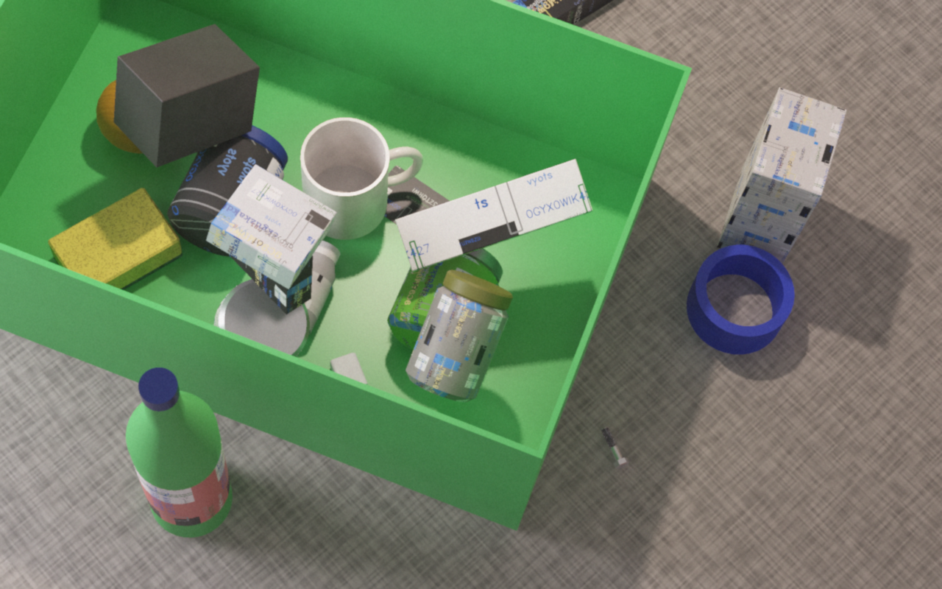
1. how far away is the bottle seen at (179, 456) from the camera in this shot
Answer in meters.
1.36 m.
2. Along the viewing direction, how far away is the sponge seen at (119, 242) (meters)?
1.61 m.
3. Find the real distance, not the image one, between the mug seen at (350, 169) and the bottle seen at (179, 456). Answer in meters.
0.44 m.
